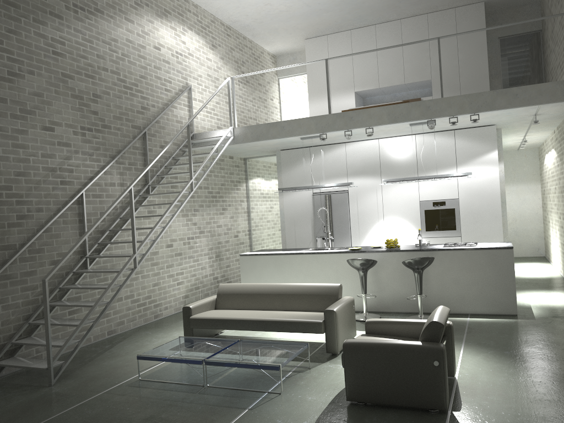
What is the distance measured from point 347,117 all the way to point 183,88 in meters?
3.26

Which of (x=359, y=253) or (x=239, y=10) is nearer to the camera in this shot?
(x=359, y=253)

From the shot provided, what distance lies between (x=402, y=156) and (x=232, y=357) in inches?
231

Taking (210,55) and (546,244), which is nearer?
(210,55)

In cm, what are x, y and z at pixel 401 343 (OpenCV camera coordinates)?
(97, 108, 399)

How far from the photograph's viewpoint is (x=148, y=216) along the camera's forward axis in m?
7.22

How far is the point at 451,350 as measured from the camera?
4.57m

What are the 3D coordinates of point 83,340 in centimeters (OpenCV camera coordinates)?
(-226, 147, 555)

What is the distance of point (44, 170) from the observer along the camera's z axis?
6297mm

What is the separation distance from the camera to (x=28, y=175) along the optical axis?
608 centimetres

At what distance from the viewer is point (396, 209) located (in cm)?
943

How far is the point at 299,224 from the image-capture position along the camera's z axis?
33.5 feet

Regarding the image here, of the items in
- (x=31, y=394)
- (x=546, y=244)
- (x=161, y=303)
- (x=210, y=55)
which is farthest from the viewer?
(x=546, y=244)

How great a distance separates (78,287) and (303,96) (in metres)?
8.80

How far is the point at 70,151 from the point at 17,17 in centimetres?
176

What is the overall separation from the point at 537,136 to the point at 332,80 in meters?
4.85

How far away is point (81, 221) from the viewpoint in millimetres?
6813

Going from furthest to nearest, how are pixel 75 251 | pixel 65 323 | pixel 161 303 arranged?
pixel 161 303 → pixel 75 251 → pixel 65 323

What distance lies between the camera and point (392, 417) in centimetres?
385

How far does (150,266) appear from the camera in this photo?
811cm

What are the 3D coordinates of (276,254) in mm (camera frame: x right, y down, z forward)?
(-90, 731, 8366)

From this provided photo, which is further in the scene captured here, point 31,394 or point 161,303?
point 161,303

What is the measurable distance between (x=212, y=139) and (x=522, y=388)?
257 inches
